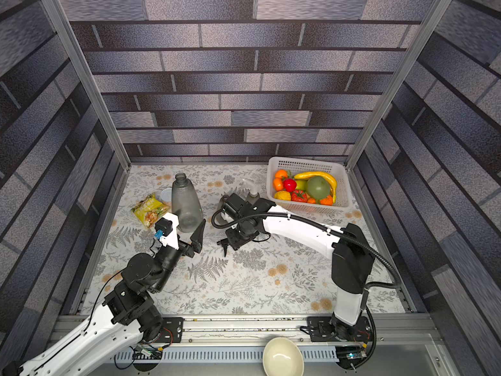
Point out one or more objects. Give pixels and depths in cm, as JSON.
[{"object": "yellow snack packet", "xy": [148, 210], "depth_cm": 100.5}]
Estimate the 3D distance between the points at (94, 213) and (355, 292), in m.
0.979
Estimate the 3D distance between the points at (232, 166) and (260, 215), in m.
0.659
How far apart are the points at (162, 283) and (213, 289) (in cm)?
33.9
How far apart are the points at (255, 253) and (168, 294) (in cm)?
35.9
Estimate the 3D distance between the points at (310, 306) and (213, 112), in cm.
86.1
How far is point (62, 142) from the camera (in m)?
0.788
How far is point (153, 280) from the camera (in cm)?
51.0
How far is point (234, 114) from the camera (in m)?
1.060
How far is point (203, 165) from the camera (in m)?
1.235
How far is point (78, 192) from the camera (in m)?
0.878
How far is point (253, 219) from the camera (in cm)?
60.5
